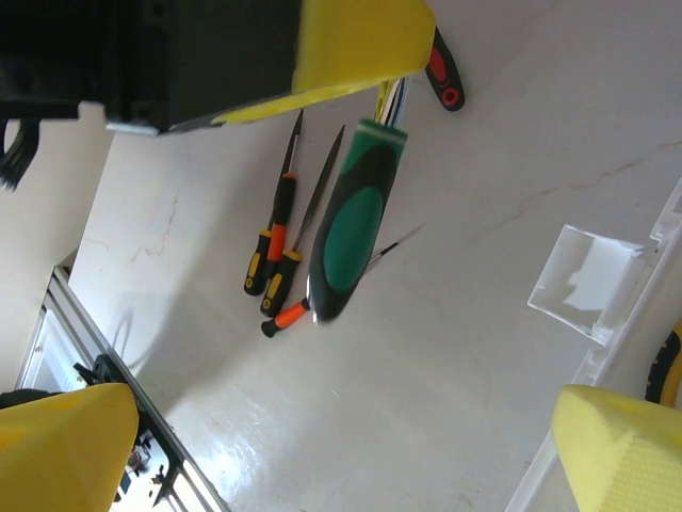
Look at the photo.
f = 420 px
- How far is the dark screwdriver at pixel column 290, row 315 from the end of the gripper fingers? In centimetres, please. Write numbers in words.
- Twenty-six centimetres.
